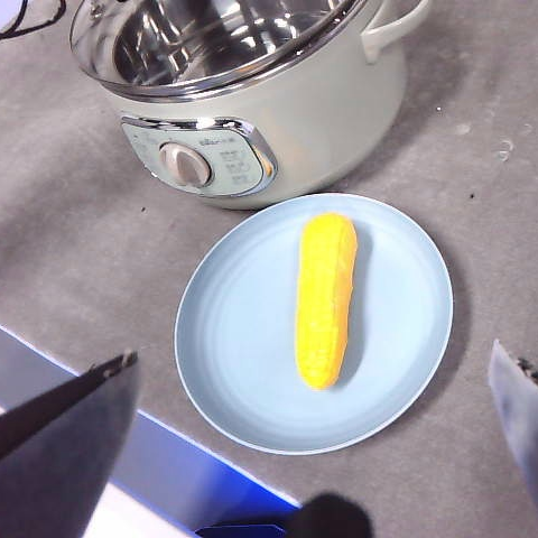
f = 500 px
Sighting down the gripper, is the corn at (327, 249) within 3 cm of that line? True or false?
False.
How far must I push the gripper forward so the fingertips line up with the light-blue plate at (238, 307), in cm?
24.5
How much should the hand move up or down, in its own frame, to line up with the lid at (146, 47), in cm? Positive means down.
-9.1
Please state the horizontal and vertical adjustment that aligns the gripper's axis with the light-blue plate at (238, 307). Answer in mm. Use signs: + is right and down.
[-64, 101]
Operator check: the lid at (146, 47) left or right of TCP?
left
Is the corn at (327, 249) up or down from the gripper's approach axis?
down
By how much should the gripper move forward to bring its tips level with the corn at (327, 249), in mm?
227
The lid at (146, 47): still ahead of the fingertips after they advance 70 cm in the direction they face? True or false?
False.
